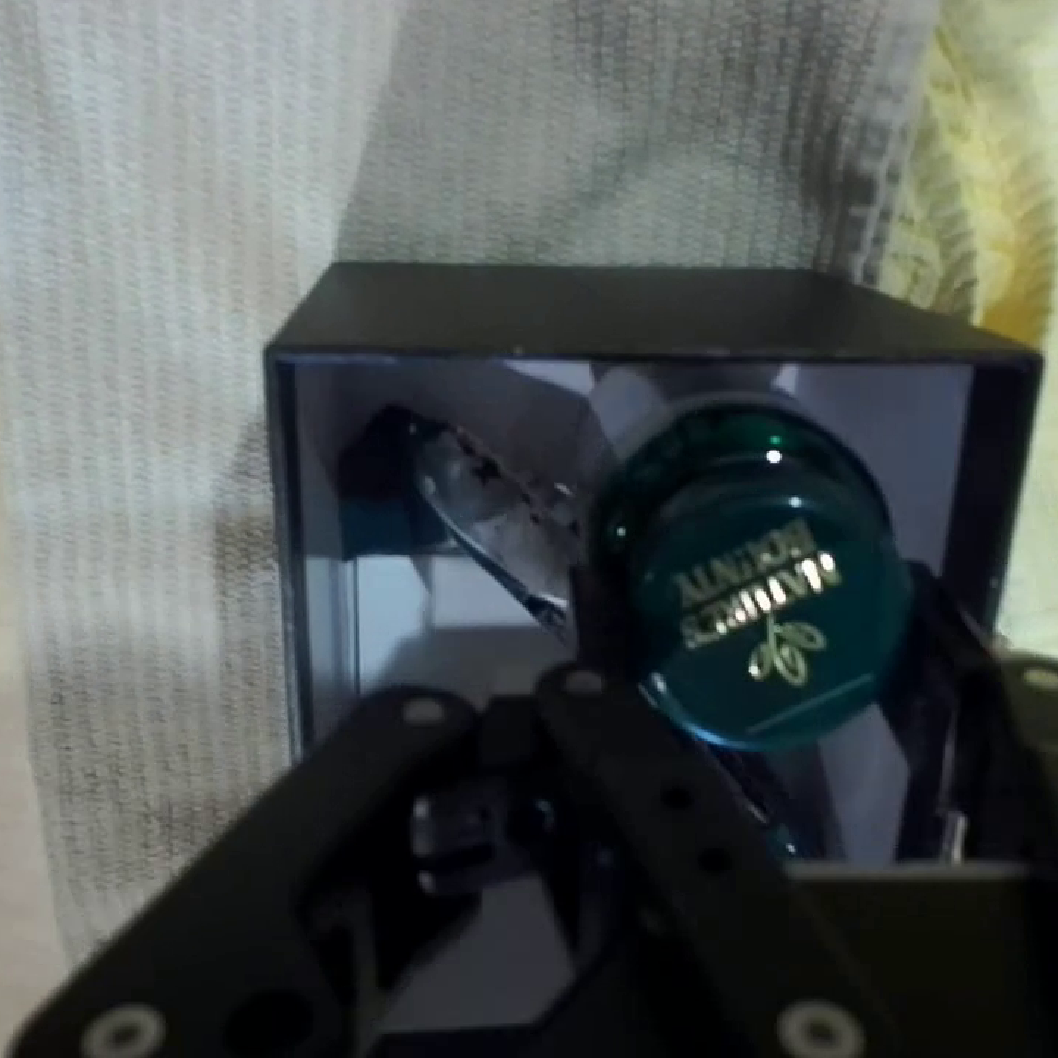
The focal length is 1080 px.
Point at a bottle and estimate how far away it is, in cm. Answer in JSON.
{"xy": [739, 526], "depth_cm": 14.4}
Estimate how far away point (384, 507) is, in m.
0.263
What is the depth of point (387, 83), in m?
0.246
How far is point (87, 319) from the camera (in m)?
0.254
